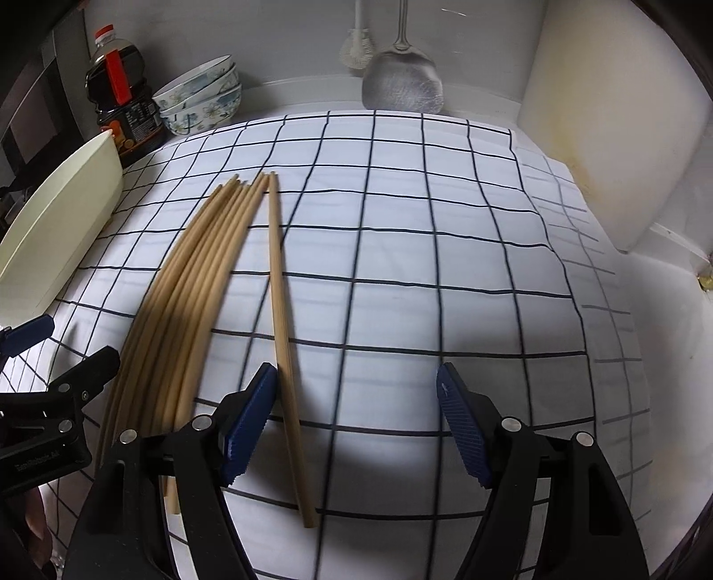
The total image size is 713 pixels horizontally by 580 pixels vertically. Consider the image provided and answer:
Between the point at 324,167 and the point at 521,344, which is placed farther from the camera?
the point at 324,167

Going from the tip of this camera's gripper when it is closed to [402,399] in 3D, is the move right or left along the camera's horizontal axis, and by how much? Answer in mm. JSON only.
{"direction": "right", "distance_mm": 19}

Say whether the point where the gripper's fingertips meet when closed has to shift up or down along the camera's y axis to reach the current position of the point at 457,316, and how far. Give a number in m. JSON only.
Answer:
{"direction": "up", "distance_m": 0.030}

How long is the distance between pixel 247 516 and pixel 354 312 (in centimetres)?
11.2

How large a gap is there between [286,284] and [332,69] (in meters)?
0.339

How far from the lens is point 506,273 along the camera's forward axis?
5.83 inches

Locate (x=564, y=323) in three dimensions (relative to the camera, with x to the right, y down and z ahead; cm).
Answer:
(12.2, 1.1, 12.9)

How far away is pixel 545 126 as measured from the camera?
0.238 meters

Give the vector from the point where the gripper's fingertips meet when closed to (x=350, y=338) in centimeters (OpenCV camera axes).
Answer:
(-0.5, -2.0, 0.2)

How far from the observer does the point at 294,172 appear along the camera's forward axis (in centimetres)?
20.5

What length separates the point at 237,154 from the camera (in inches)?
8.77

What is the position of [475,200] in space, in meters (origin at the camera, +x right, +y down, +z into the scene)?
(0.090, -0.079, 0.185)

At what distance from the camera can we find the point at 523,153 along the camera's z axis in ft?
0.694

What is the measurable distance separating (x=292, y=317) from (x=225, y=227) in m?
0.088

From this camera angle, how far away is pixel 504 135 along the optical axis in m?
0.210

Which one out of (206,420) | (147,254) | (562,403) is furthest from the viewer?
(147,254)

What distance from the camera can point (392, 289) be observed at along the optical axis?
5.72 inches

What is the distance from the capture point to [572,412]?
0.103 metres

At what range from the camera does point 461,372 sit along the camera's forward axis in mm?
121

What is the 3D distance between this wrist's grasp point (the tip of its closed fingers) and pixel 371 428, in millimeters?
26

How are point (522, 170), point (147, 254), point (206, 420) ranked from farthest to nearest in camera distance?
point (522, 170) → point (147, 254) → point (206, 420)

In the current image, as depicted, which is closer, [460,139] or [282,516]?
[282,516]

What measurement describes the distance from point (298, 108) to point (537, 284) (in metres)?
0.363

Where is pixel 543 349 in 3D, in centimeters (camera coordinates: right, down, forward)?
(10.1, 2.4, 12.3)

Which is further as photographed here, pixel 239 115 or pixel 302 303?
pixel 239 115

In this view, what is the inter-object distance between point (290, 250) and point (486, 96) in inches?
14.83

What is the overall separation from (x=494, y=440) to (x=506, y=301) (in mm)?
94
